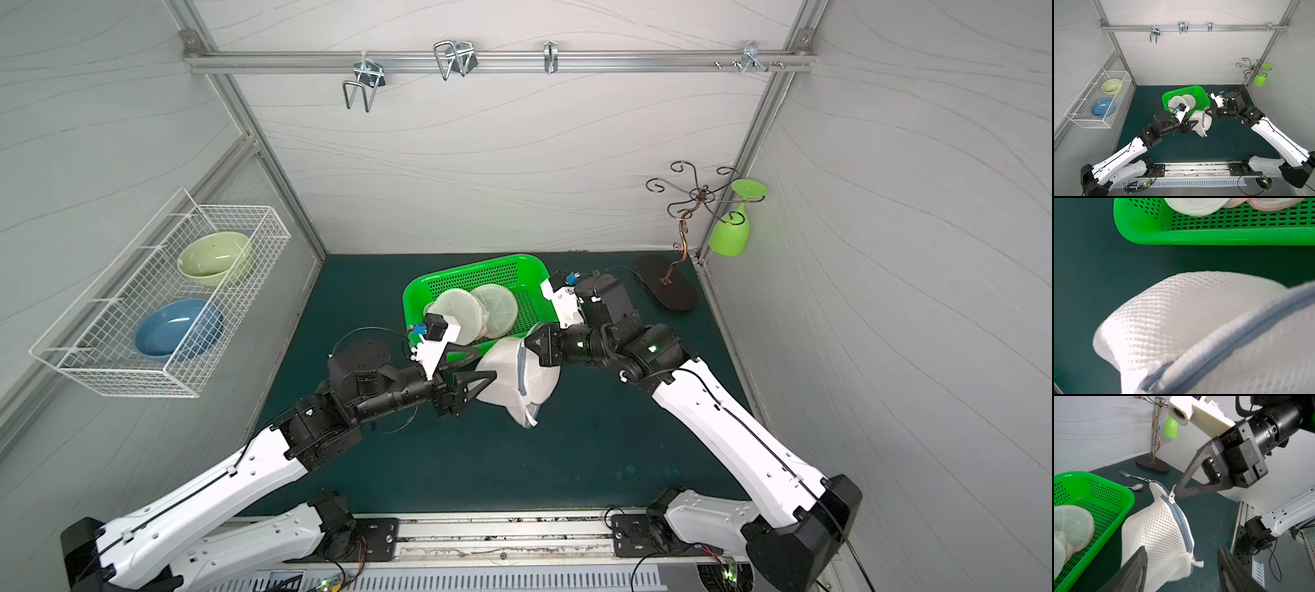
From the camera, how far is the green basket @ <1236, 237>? 307 mm
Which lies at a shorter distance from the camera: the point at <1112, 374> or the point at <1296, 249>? The point at <1296, 249>
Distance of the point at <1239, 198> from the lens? 373 mm
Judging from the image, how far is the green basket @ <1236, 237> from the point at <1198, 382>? 217 mm
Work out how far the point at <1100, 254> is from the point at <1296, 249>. 335 mm
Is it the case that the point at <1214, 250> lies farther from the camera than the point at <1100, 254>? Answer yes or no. No
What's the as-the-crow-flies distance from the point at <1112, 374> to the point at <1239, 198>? 318 mm
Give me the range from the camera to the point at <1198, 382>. 117 mm
